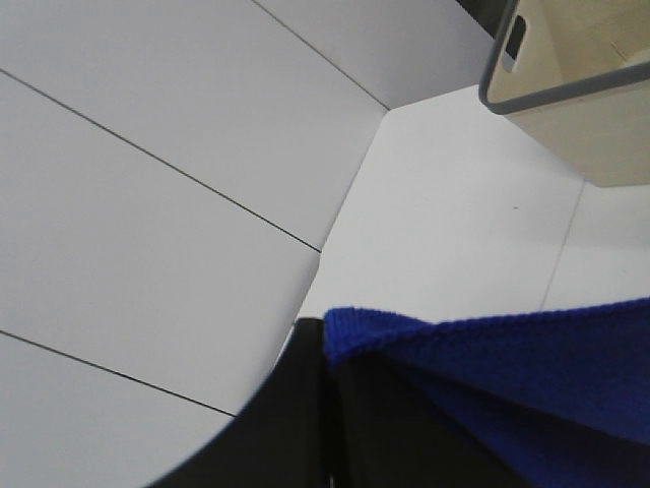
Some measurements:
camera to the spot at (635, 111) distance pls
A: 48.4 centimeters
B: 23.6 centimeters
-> A
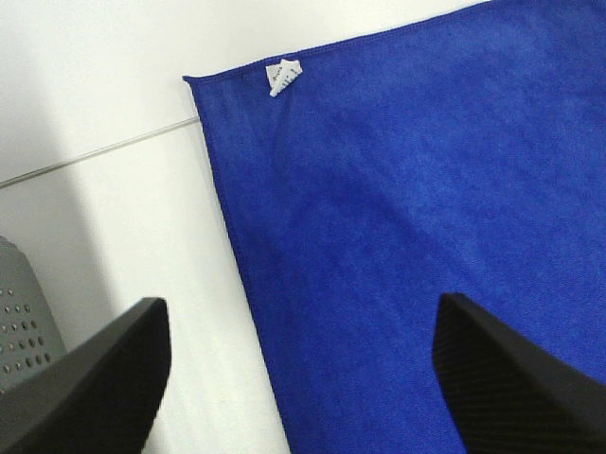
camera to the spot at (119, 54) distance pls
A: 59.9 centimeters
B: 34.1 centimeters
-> B
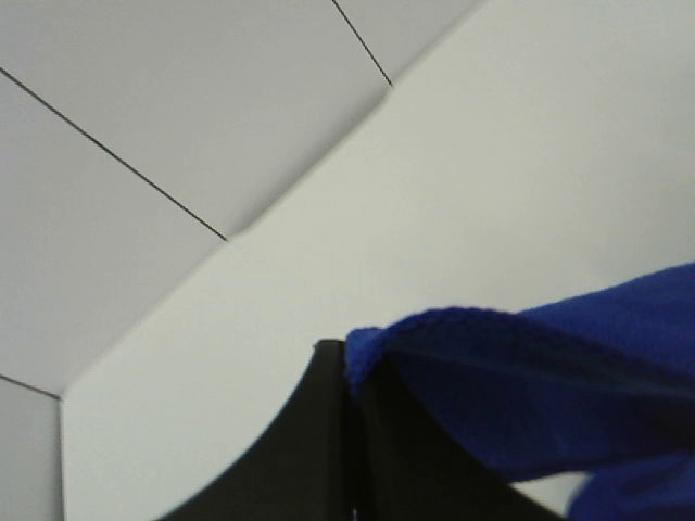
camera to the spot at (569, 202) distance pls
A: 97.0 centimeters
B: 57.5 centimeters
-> B
